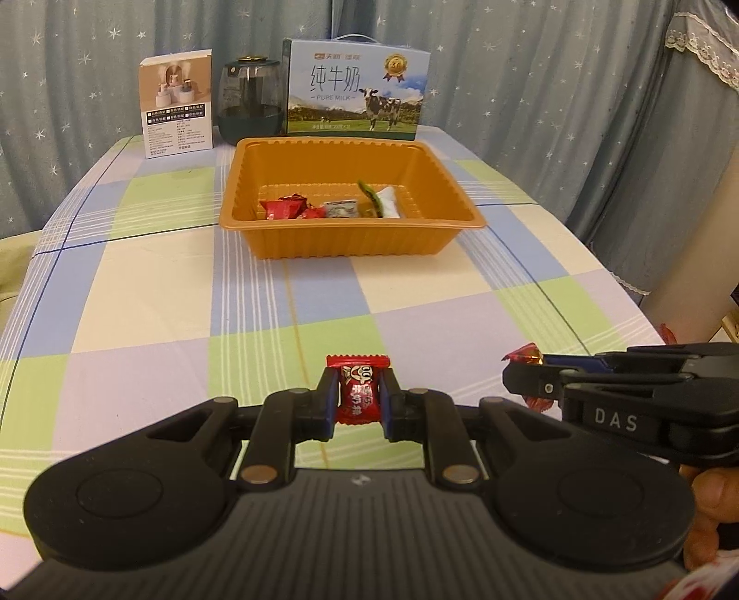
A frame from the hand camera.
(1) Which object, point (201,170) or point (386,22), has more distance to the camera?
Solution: Point (386,22).
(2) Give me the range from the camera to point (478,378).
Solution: 28 cm.
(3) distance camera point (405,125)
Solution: 66 cm.
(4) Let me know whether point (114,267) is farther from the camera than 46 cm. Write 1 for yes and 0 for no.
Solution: 0
